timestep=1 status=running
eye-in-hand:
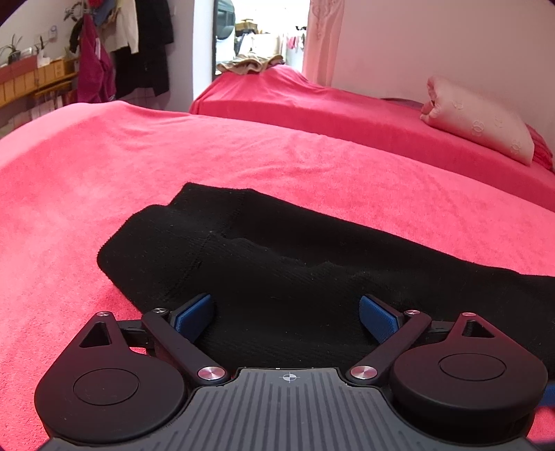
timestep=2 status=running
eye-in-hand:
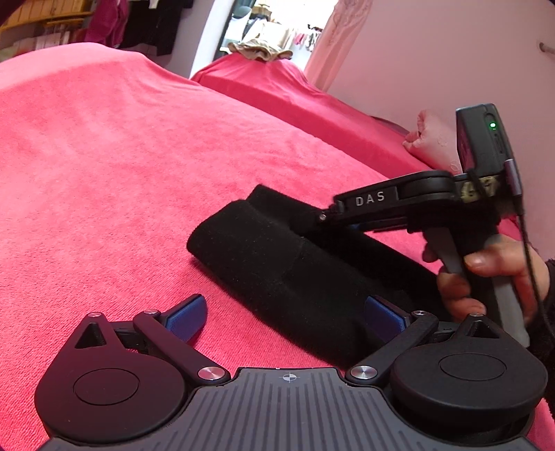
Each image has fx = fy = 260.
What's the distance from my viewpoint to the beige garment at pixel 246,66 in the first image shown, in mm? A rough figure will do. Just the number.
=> 925
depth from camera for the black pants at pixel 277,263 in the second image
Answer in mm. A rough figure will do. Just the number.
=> 178
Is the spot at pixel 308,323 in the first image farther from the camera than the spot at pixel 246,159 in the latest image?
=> no
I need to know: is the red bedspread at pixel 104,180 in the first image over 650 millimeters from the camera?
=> no
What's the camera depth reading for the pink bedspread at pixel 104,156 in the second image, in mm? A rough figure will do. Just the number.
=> 229
